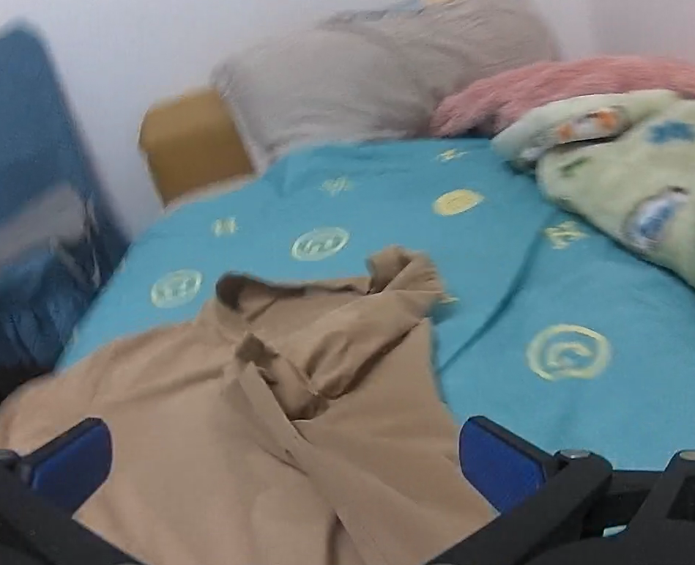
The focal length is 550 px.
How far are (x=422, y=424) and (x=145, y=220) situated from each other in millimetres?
1123

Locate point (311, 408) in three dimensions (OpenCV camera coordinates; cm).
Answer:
(-2.6, 9.5, 40.4)

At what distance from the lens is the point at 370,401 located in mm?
397

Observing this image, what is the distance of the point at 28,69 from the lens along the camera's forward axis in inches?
42.68

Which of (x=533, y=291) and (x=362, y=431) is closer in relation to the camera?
(x=362, y=431)

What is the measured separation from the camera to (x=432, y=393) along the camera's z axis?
39.2 cm

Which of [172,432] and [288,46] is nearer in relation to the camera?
[172,432]

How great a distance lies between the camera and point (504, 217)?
0.655m

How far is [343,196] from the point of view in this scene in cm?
82.6

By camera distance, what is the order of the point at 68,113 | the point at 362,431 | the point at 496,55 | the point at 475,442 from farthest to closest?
the point at 68,113, the point at 496,55, the point at 362,431, the point at 475,442

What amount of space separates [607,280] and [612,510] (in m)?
0.476

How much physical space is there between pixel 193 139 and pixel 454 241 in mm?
665

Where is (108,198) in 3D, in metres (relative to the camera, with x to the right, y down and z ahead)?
(-0.605, -0.219, 1.285)

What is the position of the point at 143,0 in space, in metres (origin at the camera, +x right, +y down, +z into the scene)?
(-0.446, -0.645, 1.055)

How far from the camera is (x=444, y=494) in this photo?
31.6cm

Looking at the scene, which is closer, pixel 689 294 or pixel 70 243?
pixel 689 294

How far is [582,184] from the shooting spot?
57.5cm

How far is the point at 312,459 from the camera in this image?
352 mm

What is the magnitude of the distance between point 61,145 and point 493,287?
110.3 centimetres

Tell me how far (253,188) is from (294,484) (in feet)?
2.252

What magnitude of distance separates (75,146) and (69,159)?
3.6 cm

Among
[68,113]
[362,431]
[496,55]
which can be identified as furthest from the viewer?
[68,113]

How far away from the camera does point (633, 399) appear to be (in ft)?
1.232
